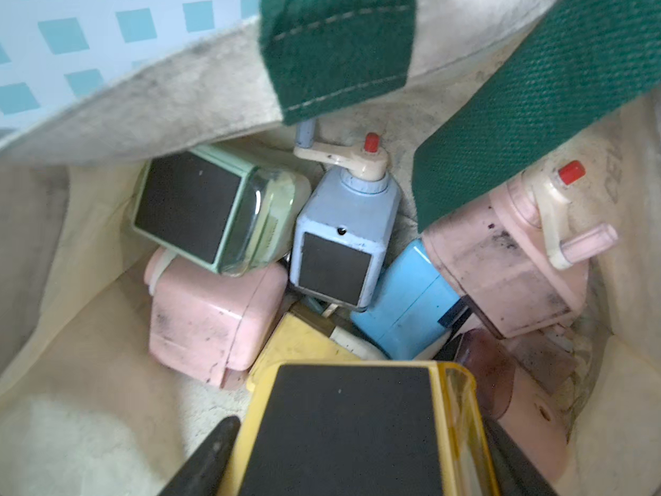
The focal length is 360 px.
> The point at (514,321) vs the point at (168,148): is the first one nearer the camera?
No
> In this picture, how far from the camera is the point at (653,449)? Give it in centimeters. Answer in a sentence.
That's 11.0cm.
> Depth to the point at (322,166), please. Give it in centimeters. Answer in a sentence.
The depth is 23.3cm.
